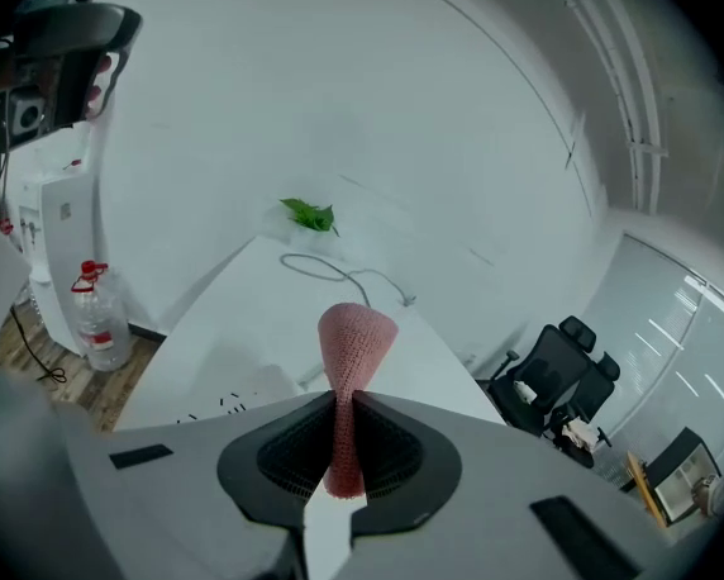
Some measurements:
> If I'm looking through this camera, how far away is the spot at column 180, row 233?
56.3 cm
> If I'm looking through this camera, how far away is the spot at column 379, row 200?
72.6 cm
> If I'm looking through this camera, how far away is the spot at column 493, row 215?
88.9 cm
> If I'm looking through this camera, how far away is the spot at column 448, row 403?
31.1 cm
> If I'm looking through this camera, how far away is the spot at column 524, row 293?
129.1 cm
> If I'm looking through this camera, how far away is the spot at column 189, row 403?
12.7 cm
